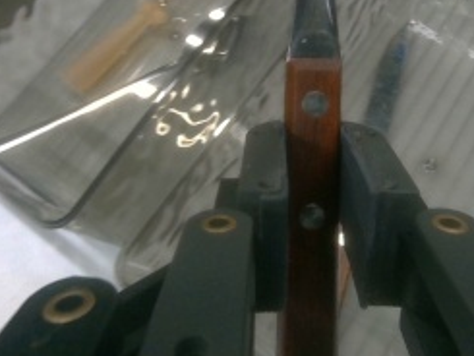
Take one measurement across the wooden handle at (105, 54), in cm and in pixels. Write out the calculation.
Physical size ≈ 8.3 cm
Edges: (70, 86), (161, 5)
Apparent size = sqrt((161 - 70)^2 + (86 - 5)^2) = 122 px
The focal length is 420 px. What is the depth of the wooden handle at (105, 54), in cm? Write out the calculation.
Depth = focal length * physical size / apparent size = 420 * 8.3 / 122 = 28.6 cm
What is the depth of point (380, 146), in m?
0.086
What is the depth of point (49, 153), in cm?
26.8
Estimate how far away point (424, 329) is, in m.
0.065
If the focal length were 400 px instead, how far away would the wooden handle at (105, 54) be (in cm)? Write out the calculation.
Depth = focal length * physical size / apparent size = 400 * 8.3 / 122 = 27.2 cm
